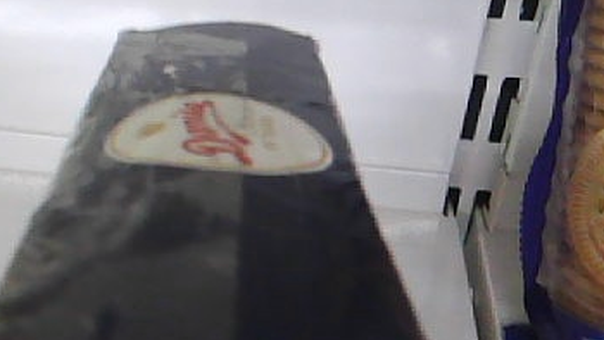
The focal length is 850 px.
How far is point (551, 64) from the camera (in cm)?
30.6
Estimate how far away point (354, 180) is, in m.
0.104
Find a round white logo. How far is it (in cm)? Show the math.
Pixel: (216, 132)
Edge pixels: (118, 123), (326, 141)
Size in the image = √((326 − 118)² + (141 − 123)²) = 209 px
Physical size ≈ 3.0 cm
Distance = focal length × physical size ÷ size in the image = 850 × 3.0 ÷ 209 = 12.2 cm
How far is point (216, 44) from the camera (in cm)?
15.7
